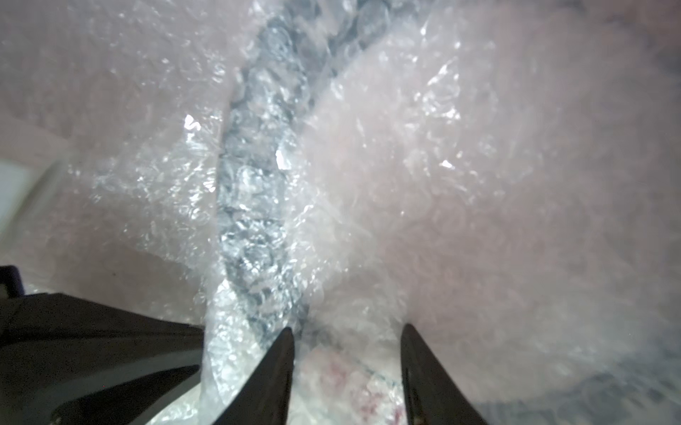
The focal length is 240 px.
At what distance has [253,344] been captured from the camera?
127 mm

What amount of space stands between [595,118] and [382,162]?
0.232 feet

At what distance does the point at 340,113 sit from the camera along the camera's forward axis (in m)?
0.091

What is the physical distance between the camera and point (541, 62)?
7.9 cm

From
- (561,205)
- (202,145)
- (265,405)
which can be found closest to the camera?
(265,405)

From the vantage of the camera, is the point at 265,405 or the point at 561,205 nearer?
the point at 265,405

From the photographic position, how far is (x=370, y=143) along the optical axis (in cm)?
9.0

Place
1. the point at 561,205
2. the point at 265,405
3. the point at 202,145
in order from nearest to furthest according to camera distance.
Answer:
1. the point at 265,405
2. the point at 561,205
3. the point at 202,145

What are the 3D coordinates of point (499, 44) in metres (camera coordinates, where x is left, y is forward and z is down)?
(-0.053, 0.080, -0.052)

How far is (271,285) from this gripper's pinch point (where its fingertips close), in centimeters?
4.8

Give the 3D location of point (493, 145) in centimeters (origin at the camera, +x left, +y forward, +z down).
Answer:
(-5.4, 8.4, -2.1)

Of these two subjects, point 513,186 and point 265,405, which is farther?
point 513,186

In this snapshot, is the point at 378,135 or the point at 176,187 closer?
the point at 378,135

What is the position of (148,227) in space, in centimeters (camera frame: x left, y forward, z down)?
(10.0, 12.3, 0.9)

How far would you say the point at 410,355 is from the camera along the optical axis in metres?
0.078

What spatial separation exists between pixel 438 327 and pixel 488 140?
0.079m

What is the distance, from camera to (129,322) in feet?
0.359

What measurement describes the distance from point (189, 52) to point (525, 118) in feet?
0.448

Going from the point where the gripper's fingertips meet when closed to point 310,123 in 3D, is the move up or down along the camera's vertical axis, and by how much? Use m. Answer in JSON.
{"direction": "up", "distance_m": 0.083}

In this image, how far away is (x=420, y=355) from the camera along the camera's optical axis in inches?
3.00

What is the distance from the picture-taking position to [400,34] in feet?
0.271

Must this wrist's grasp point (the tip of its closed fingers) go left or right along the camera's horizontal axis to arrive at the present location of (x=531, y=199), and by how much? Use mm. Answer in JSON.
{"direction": "right", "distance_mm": 69}

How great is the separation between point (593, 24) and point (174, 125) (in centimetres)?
16.1

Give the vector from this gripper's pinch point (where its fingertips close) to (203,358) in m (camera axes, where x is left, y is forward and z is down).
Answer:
(0.073, 0.030, 0.022)

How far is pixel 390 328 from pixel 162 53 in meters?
0.158

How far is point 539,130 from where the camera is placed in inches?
3.24

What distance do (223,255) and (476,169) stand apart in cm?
12.2
